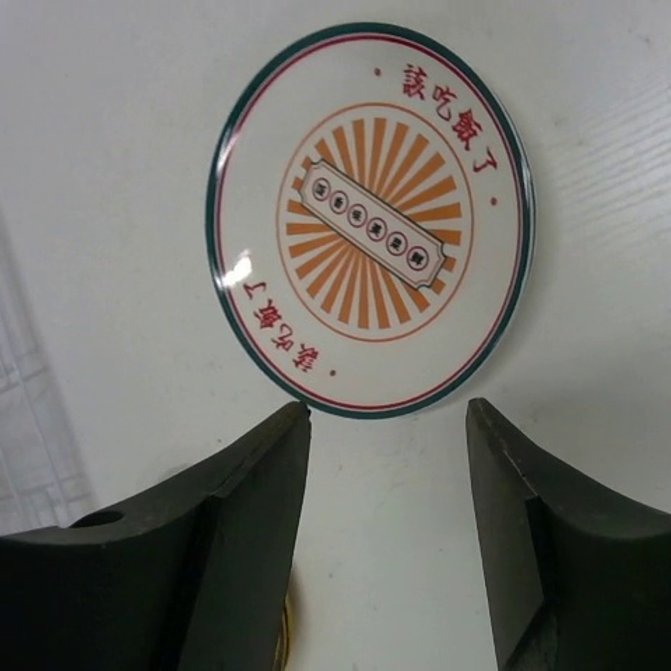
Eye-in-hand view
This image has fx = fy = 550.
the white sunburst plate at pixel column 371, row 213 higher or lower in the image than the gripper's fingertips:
higher
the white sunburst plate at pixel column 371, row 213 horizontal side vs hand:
left
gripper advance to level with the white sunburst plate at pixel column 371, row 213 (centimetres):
13
